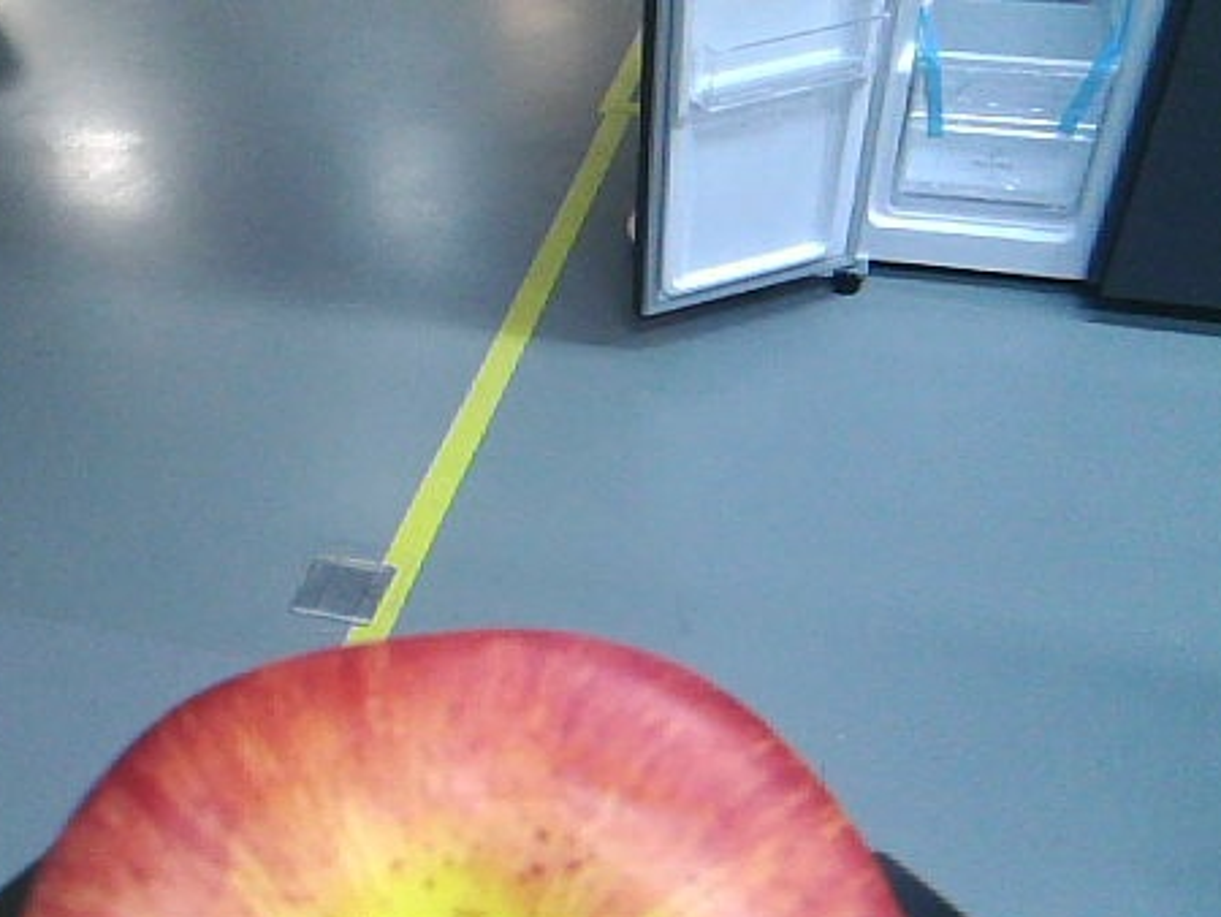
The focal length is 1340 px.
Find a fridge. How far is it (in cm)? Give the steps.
Location: (826, 137)
Edge pixels: (641, 157), (1119, 157)
Apparent size = 1119 - 641 = 478 px
Actual size ~ 75.5 cm
Distance from the camera = focal length * actual size / apparent size = 1340 * 75.5 / 478 = 211.7 cm
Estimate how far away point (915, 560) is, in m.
1.796
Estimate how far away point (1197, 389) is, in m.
2.018
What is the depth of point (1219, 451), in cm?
191.2
